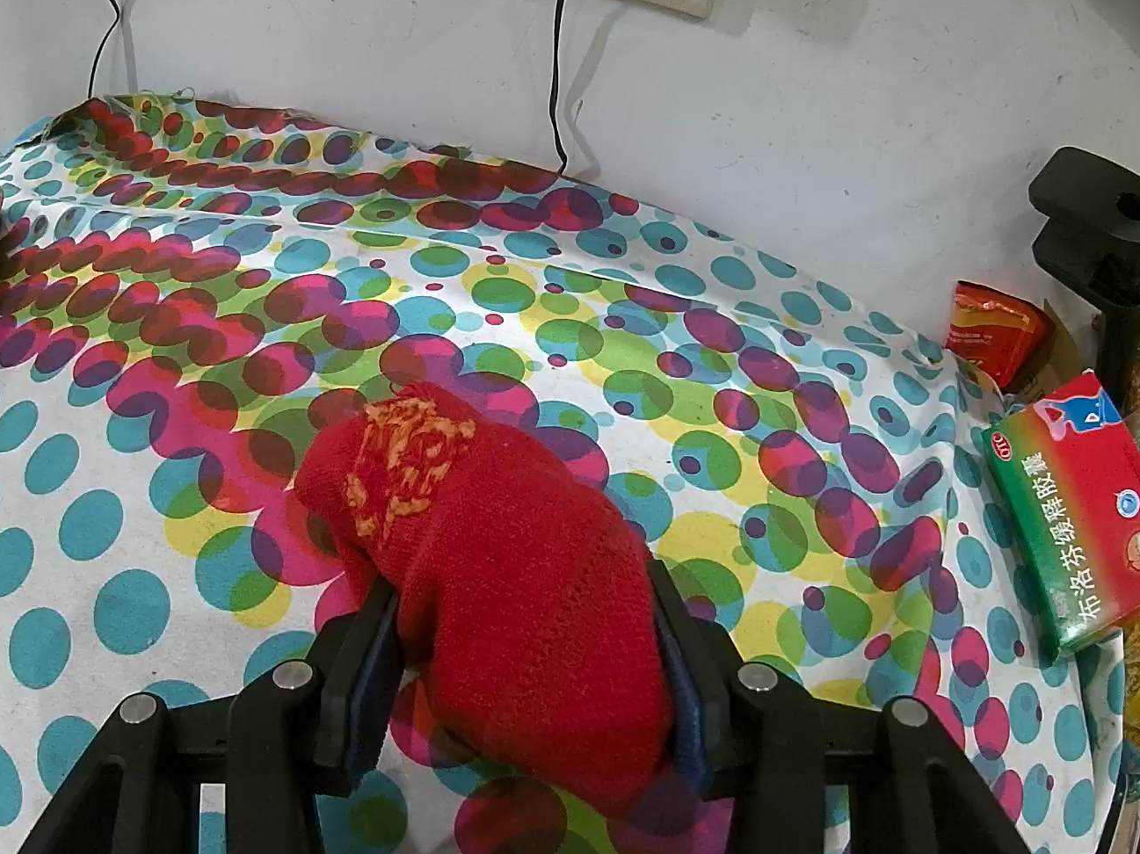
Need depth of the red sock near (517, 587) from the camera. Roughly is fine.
approximately 9 cm

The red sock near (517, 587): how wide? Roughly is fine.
approximately 5 cm

